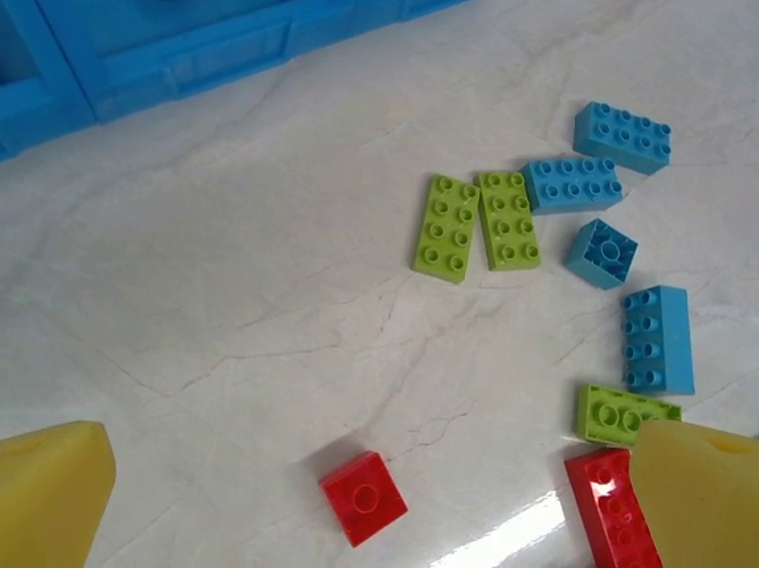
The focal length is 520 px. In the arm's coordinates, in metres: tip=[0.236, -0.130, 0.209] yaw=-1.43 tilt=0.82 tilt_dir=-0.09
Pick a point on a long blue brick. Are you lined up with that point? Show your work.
Long blue brick: at (656, 338)
Where the gripper would land if lowered vertically: (282, 440)
Offset right in the image: about 0.215 m
Offset up in the image: about 0.054 m
Image right, in the arm's axes = (cos(yaw), sin(yaw)) = (cos(-1.43), sin(-1.43)) = (0.140, -0.990)
Image up, in the arm's axes = (-sin(yaw), cos(yaw)) = (0.990, 0.140)
Move = offset right * image right + offset up * image up = 0.215 * (0.140, -0.990) + 0.054 * (0.990, 0.140) = (0.084, -0.205) m
Goal = tip + move = (0.236, -0.130) + (0.084, -0.205) = (0.320, -0.335) m
Length of the move = sqrt(0.084^2 + (-0.205)^2) = 0.222 m
Lined up (within 0.02 m)? 0.222 >= 0.02, so no
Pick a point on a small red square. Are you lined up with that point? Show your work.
Small red square: at (363, 498)
Where the gripper would land if lowered vertically: (282, 440)
Offset right in the image: about 0.038 m
Offset up in the image: about -0.027 m
Image right, in the arm's axes = (cos(yaw), sin(yaw)) = (cos(-1.43), sin(-1.43)) = (0.140, -0.990)
Image up, in the arm's axes = (-sin(yaw), cos(yaw)) = (0.990, 0.140)
Move = offset right * image right + offset up * image up = 0.038 * (0.140, -0.990) + (-0.027) * (0.990, 0.140) = (-0.021, -0.041) m
Goal = tip + move = (0.236, -0.130) + (-0.021, -0.041) = (0.215, -0.171) m
Length of the move = sqrt((-0.021)^2 + (-0.041)^2) = 0.046 m
Lined up (within 0.02 m)? 0.046 >= 0.02, so no
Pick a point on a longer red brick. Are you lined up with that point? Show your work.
Longer red brick: at (607, 515)
Where the gripper would land if lowered vertically: (282, 440)
Offset right in the image: about 0.173 m
Offset up in the image: about -0.041 m
Image right, in the arm's axes = (cos(yaw), sin(yaw)) = (cos(-1.43), sin(-1.43)) = (0.140, -0.990)
Image up, in the arm's axes = (-sin(yaw), cos(yaw)) = (0.990, 0.140)
Move = offset right * image right + offset up * image up = 0.173 * (0.140, -0.990) + (-0.041) * (0.990, 0.140) = (-0.016, -0.177) m
Goal = tip + move = (0.236, -0.130) + (-0.016, -0.177) = (0.220, -0.307) m
Length of the move = sqrt((-0.016)^2 + (-0.177)^2) = 0.178 m
Lined up (within 0.02 m)? 0.178 >= 0.02, so no
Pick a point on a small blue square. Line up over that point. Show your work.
Small blue square: at (602, 253)
Where the gripper would land if lowered vertically: (282, 440)
Offset right in the image: about 0.189 m
Offset up in the image: about 0.108 m
Image right, in the arm's axes = (cos(yaw), sin(yaw)) = (cos(-1.43), sin(-1.43)) = (0.140, -0.990)
Image up, in the arm's axes = (-sin(yaw), cos(yaw)) = (0.990, 0.140)
Move = offset right * image right + offset up * image up = 0.189 * (0.140, -0.990) + 0.108 * (0.990, 0.140) = (0.133, -0.172) m
Goal = tip + move = (0.236, -0.130) + (0.133, -0.172) = (0.369, -0.302) m
Length of the move = sqrt(0.133^2 + (-0.172)^2) = 0.217 m
Already lined up (within 0.02 m)? 0.217 >= 0.02, so no
